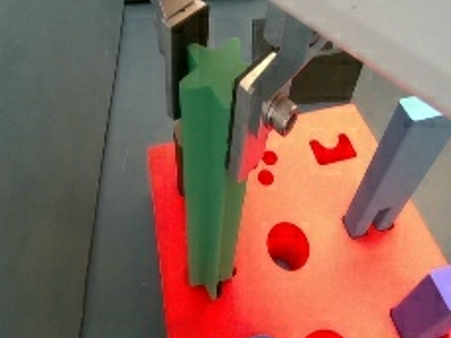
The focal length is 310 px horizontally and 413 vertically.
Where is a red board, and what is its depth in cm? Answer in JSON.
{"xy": [349, 287], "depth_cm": 24.1}
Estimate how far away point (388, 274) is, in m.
0.245
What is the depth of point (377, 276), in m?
0.244
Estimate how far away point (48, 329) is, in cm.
25.5
